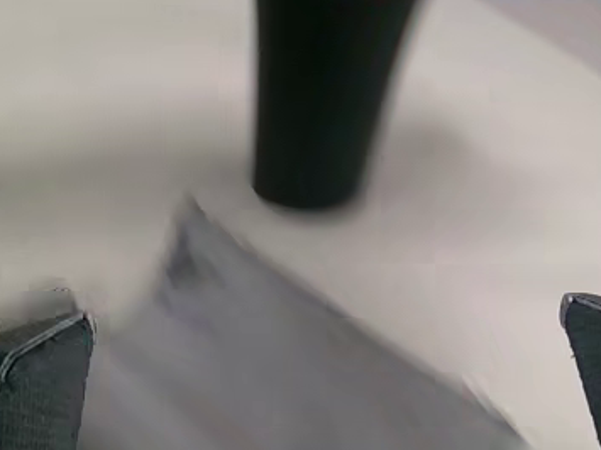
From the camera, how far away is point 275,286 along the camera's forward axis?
283 mm

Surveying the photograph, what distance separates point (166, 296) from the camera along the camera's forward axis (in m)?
0.27

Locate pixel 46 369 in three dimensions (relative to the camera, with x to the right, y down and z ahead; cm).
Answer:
(-3.1, 1.8, 7.9)

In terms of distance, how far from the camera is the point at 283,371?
242mm

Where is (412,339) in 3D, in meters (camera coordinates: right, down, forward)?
(0.044, 0.045, 0.261)

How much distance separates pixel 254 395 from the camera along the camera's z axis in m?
0.23

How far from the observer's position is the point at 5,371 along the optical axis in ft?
0.23

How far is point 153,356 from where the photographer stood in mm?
242

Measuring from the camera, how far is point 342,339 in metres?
0.26

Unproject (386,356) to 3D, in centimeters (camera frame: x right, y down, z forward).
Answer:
(3.3, 5.0, 25.2)

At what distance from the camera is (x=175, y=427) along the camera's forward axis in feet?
0.71

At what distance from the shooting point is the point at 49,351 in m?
0.08
